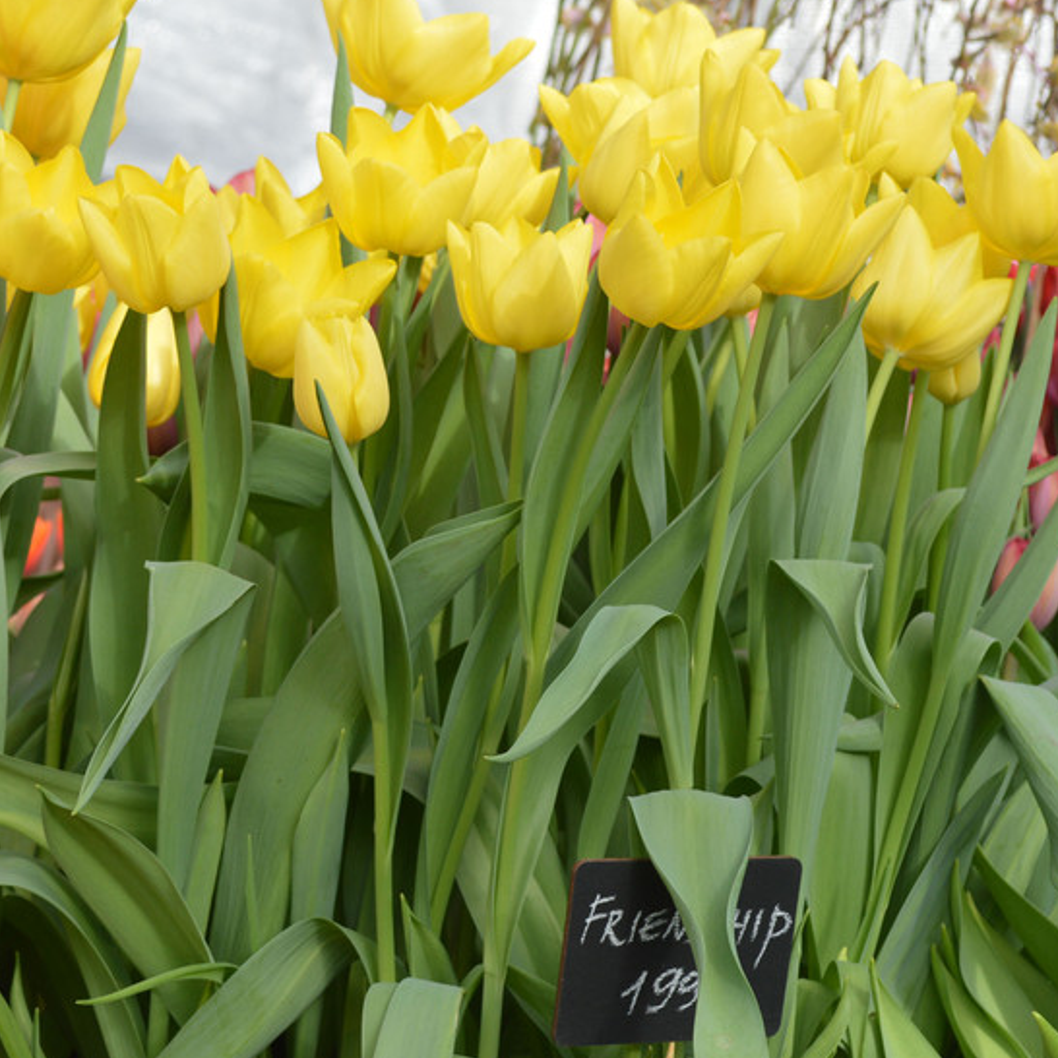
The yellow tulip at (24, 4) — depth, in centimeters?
82.9cm
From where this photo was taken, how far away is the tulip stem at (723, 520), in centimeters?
82.3cm
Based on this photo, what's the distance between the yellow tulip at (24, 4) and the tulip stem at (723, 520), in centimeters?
27.2cm
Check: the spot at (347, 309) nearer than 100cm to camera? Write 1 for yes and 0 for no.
1
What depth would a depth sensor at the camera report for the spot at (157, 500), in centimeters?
89.6cm
